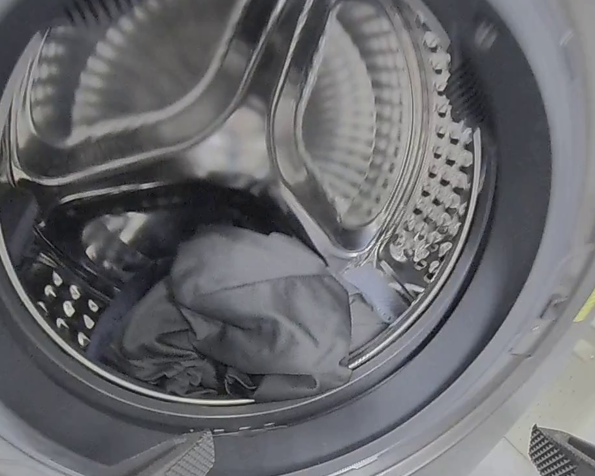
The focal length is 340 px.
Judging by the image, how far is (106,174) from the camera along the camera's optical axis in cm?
35.6

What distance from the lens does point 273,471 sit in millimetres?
212

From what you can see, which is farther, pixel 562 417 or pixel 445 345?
pixel 562 417

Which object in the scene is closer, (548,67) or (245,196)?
(548,67)

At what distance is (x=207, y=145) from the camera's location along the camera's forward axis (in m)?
0.359

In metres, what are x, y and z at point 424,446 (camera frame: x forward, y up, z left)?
(0.244, -0.180, -0.103)

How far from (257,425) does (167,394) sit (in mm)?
72

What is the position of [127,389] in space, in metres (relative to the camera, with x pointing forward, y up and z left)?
(0.219, -0.104, 0.125)

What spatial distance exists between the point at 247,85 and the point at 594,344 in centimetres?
66.1

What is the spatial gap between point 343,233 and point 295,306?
0.211m

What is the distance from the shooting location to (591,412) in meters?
0.436

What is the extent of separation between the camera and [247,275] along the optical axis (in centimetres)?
27.9

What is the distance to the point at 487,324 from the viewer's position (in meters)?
0.206

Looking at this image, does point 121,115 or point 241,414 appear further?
point 121,115

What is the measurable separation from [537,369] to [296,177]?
0.327 m

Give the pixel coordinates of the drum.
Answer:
(364, 102)

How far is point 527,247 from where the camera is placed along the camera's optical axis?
0.170m

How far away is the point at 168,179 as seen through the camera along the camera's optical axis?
1.233ft
